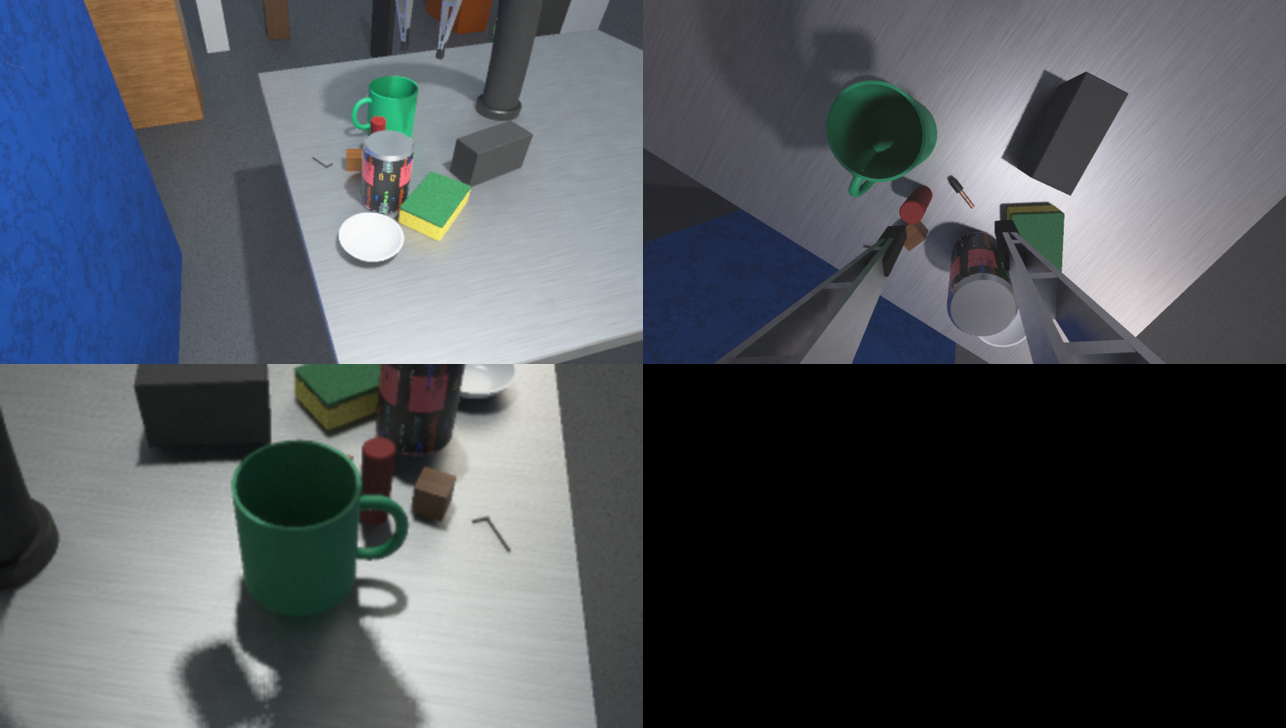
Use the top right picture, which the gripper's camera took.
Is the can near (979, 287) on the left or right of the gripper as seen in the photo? right
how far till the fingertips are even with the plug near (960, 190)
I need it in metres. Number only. 0.182
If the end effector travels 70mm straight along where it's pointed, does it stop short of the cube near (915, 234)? Yes.
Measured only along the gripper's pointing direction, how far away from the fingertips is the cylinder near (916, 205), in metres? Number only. 0.117
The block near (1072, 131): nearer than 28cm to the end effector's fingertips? Yes.
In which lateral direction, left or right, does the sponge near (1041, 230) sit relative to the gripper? right
